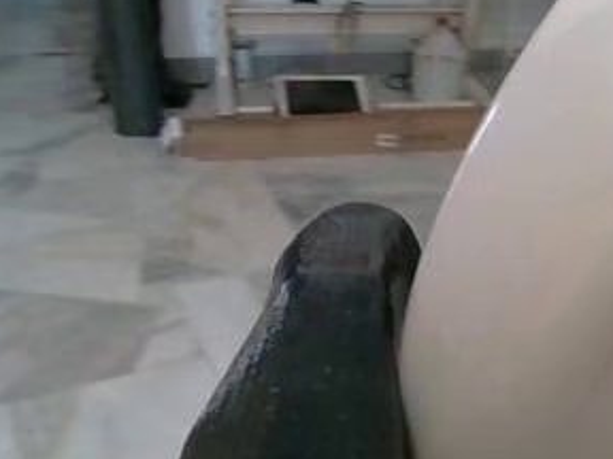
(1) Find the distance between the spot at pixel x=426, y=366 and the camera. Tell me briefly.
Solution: Measured from the camera, the spot at pixel x=426, y=366 is 62 millimetres away.
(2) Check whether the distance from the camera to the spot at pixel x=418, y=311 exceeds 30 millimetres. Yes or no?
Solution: Yes.
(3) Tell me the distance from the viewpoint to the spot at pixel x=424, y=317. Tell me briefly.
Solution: The spot at pixel x=424, y=317 sits 63 millimetres from the camera.
